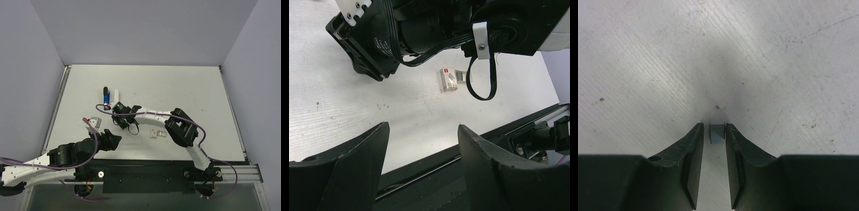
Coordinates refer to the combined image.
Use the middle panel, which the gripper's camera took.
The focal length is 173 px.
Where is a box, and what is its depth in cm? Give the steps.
Position in the image: (448, 79)
Edges: (447, 68), (450, 90)
Size in pixels = √((450 − 447)² + (90 − 68)²) = 22 px
True size ≈ 5.1 cm
Distance from the camera = focal length × true size ÷ size in pixels = 173 × 5.1 ÷ 22 = 40.1 cm
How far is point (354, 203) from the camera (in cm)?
8.4
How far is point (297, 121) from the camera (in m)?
0.257
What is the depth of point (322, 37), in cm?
30.0
